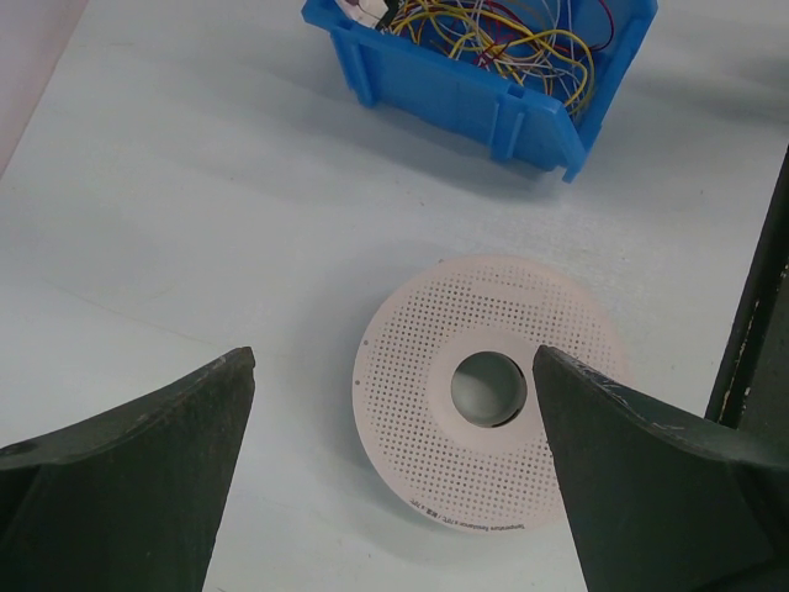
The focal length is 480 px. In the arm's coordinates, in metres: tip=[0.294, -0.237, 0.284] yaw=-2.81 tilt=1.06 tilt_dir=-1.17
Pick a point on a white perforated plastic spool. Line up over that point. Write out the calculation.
White perforated plastic spool: at (481, 480)
Spot straight below the gripper: (429, 373)
Gap right in the image ≈ 0.035 m
Gap up in the image ≈ -0.074 m
Image right, in the arm's axes = (cos(yaw), sin(yaw)) = (cos(-2.81), sin(-2.81)) = (-0.946, -0.326)
Image up, in the arm's axes = (-sin(yaw), cos(yaw)) = (0.326, -0.946)
Move = gap right × image right + gap up × image up = 0.035 × (-0.946, -0.326) + (-0.074) × (0.326, -0.946) = (-0.057, 0.059) m
Goal = tip + move = (0.294, -0.237) + (-0.057, 0.059) = (0.237, -0.178) m
Length of the move = √((-0.057)² + 0.059²) = 0.082 m
Lined up already (within 0.02 m)? 0.082 ≥ 0.02, so no
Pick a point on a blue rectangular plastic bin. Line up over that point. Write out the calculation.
Blue rectangular plastic bin: at (524, 123)
Spot straight below the gripper: (429, 373)
Gap right in the image ≈ 0.076 m
Gap up in the image ≈ 0.186 m
Image right, in the arm's axes = (cos(yaw), sin(yaw)) = (cos(-2.81), sin(-2.81)) = (-0.946, -0.326)
Image up, in the arm's axes = (-sin(yaw), cos(yaw)) = (0.326, -0.946)
Move = gap right × image right + gap up × image up = 0.076 × (-0.946, -0.326) + 0.186 × (0.326, -0.946) = (-0.011, -0.201) m
Goal = tip + move = (0.294, -0.237) + (-0.011, -0.201) = (0.283, -0.438) m
Length of the move = √((-0.011)² + (-0.201)²) = 0.201 m
Lined up already (within 0.02 m)? 0.201 ≥ 0.02, so no
